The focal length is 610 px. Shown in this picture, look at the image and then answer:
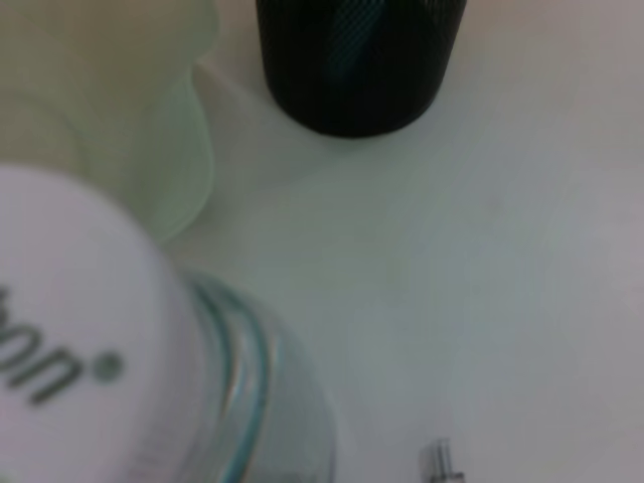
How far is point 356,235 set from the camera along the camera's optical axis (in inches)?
9.45

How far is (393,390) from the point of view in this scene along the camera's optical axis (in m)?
0.217

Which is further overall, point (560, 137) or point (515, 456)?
point (560, 137)

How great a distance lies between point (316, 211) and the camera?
244mm

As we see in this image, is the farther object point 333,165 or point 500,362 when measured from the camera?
point 333,165

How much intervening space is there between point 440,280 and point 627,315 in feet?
0.225

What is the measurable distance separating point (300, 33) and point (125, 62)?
0.272 ft

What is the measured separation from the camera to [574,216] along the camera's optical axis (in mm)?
243

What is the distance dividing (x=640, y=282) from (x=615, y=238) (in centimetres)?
1.9

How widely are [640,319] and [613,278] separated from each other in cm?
1.7

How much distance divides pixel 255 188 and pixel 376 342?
79mm

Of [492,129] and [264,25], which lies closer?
[264,25]

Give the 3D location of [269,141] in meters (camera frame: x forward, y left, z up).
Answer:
(0.256, 0.019, 0.043)

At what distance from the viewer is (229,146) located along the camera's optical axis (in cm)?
25.5

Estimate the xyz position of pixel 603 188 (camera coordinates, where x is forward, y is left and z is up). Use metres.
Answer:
(0.247, -0.115, 0.022)

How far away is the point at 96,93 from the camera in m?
0.258

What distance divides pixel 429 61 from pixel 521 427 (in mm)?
136

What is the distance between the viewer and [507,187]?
248 mm

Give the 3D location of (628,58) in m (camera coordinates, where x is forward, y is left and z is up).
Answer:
(0.272, -0.138, 0.082)

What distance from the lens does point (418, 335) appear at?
0.738 ft

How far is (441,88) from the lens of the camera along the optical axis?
266 mm
